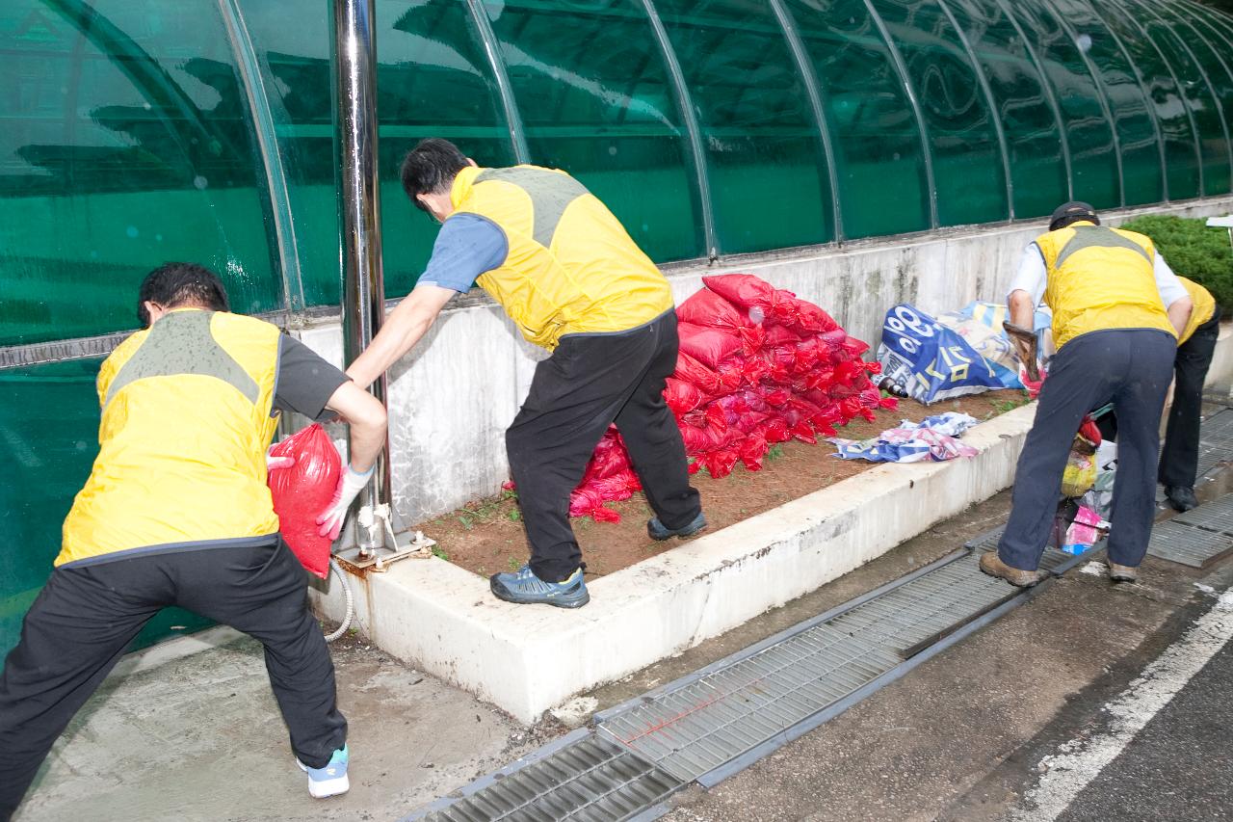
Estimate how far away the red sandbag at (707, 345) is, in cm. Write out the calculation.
Edges: (679, 342), (744, 353)
Actual size: about 35.3 cm
Size in pixels = sqrt((744 - 679)^2 + (353 - 342)^2) = 66 px
Focal length: about 1030 px
Distance = focal length * actual size / size in pixels = 1030 * 35.3 / 66 = 550.9 cm
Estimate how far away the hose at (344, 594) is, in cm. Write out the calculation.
Edges: (335, 559), (330, 643)
Actual size: about 34.7 cm
Size in pixels = sqrt((335 - 330)^2 + (643 - 559)^2) = 84 px
Distance = focal length * actual size / size in pixels = 1030 * 34.7 / 84 = 425.5 cm
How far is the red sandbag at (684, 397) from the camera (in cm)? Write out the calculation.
Edges: (670, 377), (692, 410)
Actual size: about 20.7 cm
Size in pixels = sqrt((692 - 670)^2 + (410 - 377)^2) = 40 px
Distance = focal length * actual size / size in pixels = 1030 * 20.7 / 40 = 533.0 cm
